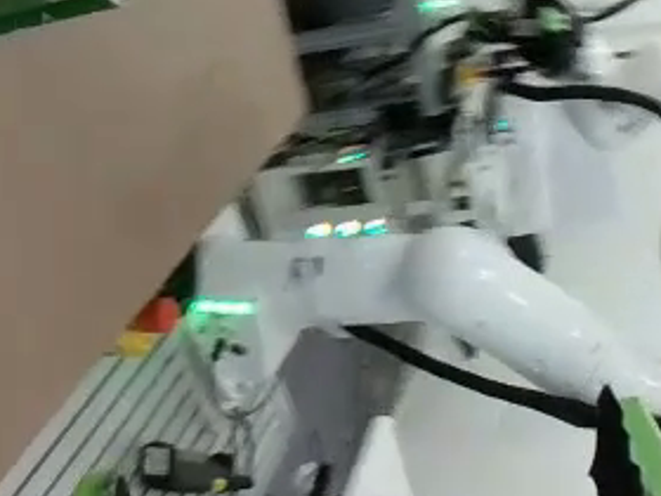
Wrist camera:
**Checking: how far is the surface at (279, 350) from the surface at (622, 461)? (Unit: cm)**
About 96.1 centimeters

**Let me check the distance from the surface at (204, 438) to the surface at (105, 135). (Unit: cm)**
About 51.3 centimeters

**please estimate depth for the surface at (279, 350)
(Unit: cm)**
About 108.0 centimeters

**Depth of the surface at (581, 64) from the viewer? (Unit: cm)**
About 103.0 centimeters

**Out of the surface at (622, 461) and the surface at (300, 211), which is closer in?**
The surface at (622, 461)

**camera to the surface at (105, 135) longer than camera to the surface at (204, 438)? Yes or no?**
No

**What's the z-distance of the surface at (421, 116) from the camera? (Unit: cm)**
About 278.3 centimeters

